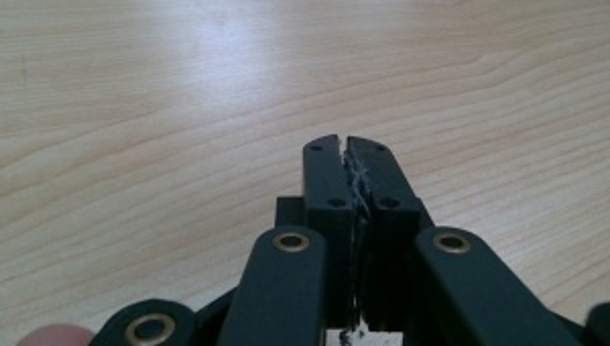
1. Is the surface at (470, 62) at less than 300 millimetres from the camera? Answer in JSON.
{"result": true}
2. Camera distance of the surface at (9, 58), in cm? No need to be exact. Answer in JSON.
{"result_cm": 18}
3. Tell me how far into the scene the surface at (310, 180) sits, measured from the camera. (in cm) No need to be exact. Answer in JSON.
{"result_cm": 9}
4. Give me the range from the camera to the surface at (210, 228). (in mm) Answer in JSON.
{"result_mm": 139}
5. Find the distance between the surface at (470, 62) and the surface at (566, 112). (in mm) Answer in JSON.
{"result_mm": 50}
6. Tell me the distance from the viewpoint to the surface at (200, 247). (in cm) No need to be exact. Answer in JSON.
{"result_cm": 13}
